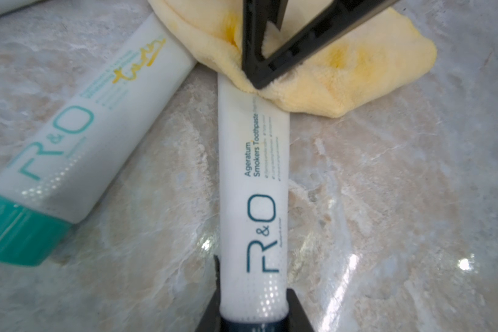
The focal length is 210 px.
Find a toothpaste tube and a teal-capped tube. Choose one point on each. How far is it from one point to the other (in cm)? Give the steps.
Toothpaste tube: pixel (252, 191), depth ≈ 8.9 cm
Teal-capped tube: pixel (76, 137), depth ≈ 8.7 cm
Gap in the image plane ≈ 7.7 cm
Depth gap = 8.9 - 8.7 = 0.2 cm
Straight-line distance = √(gap in the image plane² + depth gap²) = √(7.7² + 0.2²) = 7.7 cm
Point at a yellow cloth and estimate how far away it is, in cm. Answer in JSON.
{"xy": [352, 73], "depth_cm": 12.4}
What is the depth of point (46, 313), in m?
0.091
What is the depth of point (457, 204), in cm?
12.6
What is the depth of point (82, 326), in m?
0.091
